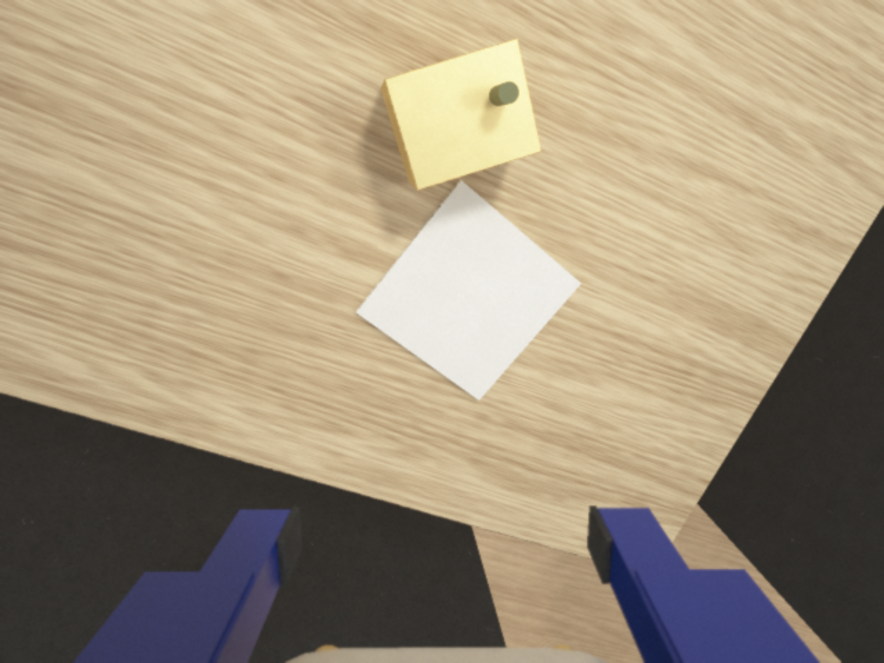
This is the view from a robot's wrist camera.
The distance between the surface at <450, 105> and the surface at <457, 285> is 12.3 centimetres.
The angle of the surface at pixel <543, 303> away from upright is 90°.
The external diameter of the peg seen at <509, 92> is 1.0 centimetres.
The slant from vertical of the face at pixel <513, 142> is 90°.
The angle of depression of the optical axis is 69°.
